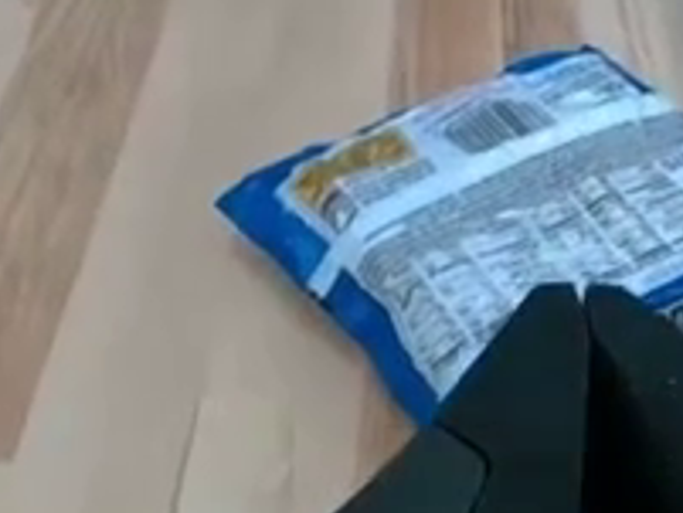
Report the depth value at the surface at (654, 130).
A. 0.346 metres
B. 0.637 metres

A.

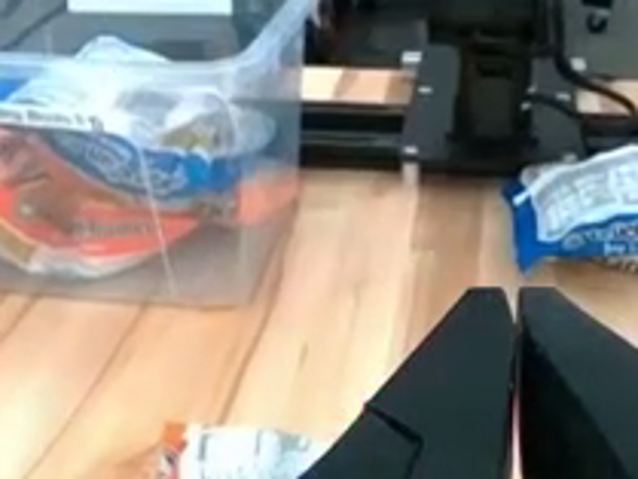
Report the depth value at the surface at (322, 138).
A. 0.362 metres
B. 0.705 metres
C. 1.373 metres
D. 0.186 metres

B.

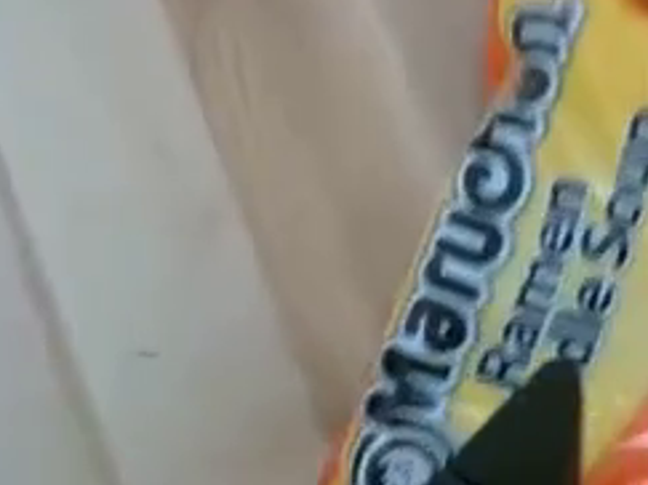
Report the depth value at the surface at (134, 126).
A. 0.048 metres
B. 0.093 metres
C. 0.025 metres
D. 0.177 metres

D.

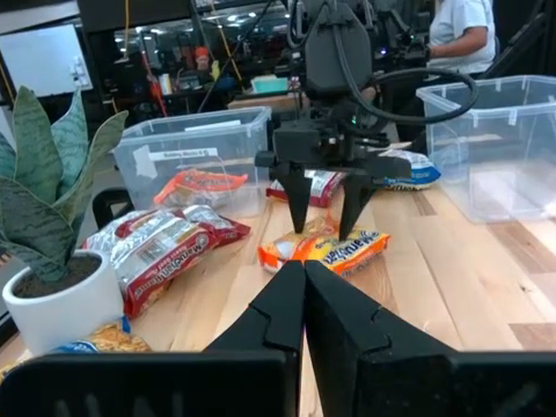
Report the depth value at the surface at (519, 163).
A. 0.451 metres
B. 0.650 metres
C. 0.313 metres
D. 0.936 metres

A.

